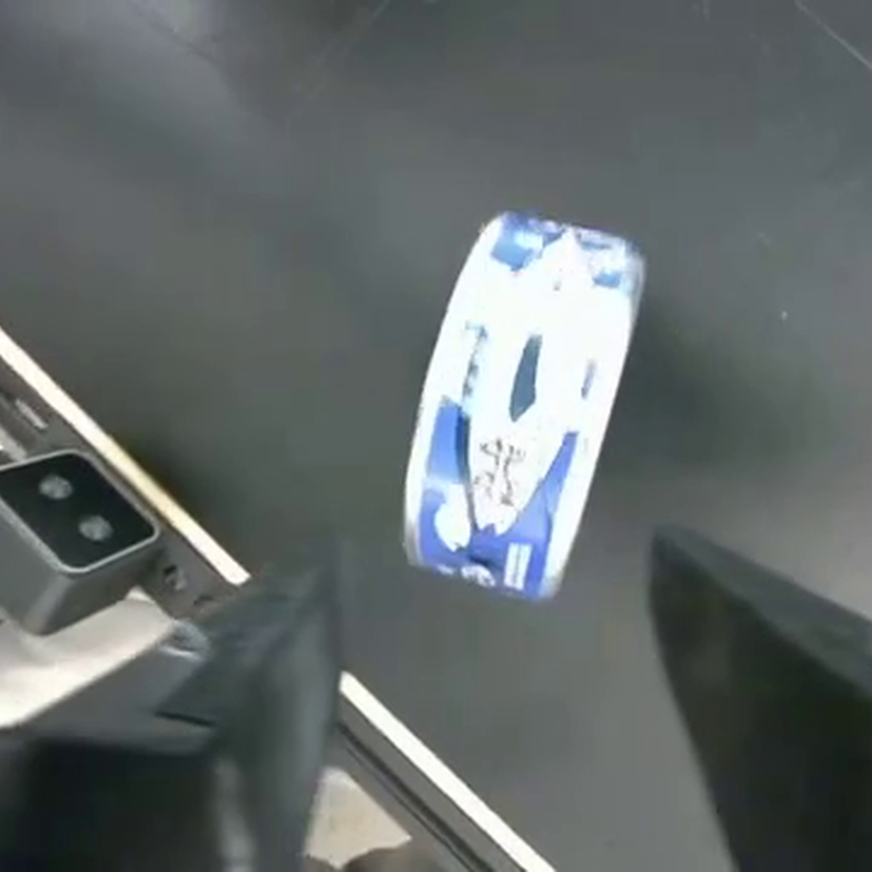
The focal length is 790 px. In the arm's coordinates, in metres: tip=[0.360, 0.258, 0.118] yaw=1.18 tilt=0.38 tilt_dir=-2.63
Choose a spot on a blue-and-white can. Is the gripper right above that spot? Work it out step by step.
Blue-and-white can: at (524, 400)
Spot straight below the gripper: (563, 510)
Gap right in the picture ≈ -0.007 m
Gap up in the picture ≈ 0.020 m
Picture right, in the arm's axes = (cos(yaw), sin(yaw)) = (cos(1.18), sin(1.18)) = (0.381, 0.925)
Picture up, in the arm's axes = (-sin(yaw), cos(yaw)) = (-0.925, 0.381)
Move = gap right × picture right + gap up × picture up = -0.007 × (0.381, 0.925) + 0.020 × (-0.925, 0.381) = (-0.021, 0.001) m
Target = tip + move = (0.360, 0.258) + (-0.021, 0.001) = (0.339, 0.259) m
Distance to move = √((-0.021)² + 0.001²) = 0.021 m
Lined up (within 0.02 m)? 0.021 ≥ 0.02, so no
